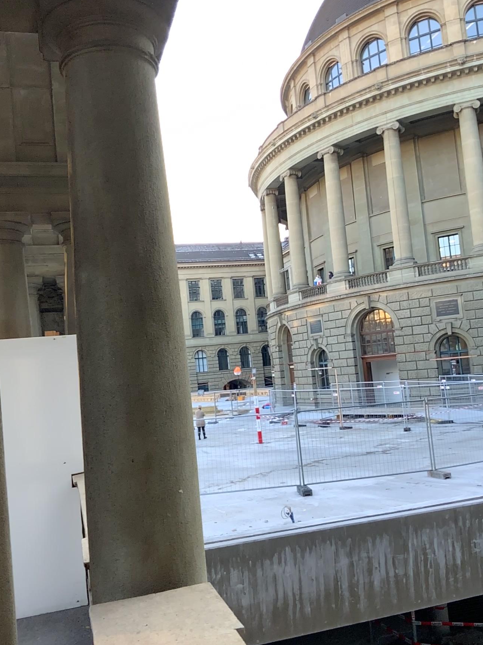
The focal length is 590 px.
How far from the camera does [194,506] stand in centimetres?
209

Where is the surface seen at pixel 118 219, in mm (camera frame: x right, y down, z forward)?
(-433, -365, 2090)

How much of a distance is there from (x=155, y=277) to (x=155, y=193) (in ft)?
1.07

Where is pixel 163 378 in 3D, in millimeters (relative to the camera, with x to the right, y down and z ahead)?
(-275, 197, 2087)

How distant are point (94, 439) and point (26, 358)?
9.82 ft

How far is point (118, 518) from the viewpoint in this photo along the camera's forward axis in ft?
6.60

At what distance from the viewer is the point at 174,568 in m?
2.00

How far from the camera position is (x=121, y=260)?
6.81 ft

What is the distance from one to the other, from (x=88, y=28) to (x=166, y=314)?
1075 mm

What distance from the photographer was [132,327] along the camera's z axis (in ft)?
6.77

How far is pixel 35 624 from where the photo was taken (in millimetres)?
4201

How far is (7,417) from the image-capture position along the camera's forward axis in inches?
185

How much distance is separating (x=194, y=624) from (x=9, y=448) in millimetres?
3427

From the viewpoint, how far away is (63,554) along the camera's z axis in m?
4.59

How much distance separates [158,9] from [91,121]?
514 millimetres

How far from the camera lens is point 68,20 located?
2.16 m

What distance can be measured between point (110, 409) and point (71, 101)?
1.16 meters

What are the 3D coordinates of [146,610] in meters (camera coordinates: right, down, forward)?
(-0.28, 0.85, 1.75)
